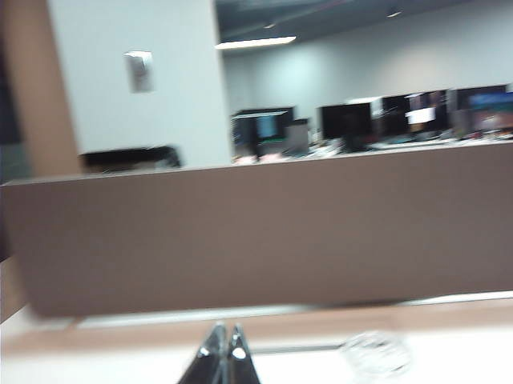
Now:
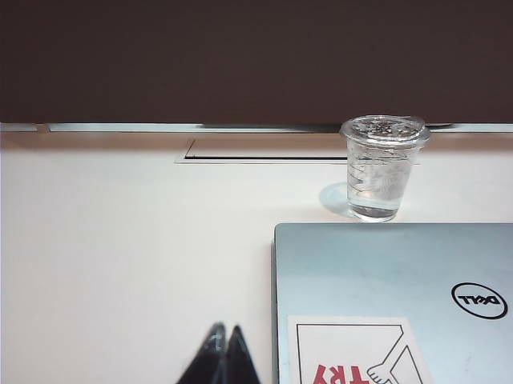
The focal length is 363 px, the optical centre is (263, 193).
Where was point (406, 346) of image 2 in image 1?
out of view
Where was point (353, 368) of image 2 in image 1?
out of view
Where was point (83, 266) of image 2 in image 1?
out of view
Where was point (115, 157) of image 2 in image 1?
[136, 360]
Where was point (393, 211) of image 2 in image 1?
out of view
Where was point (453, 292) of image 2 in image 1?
out of view
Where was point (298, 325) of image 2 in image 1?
out of view
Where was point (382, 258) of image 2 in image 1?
out of view
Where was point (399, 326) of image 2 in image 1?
out of view
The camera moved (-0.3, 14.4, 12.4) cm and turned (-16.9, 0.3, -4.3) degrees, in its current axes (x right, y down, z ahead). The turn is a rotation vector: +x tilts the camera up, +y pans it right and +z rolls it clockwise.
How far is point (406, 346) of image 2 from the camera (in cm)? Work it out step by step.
In image 1: out of view, so can't triangulate
Depth by eye ~ 25.9 cm
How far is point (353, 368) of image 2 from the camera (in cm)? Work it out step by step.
In image 1: out of view, so can't triangulate
Depth by eye ~ 24.5 cm
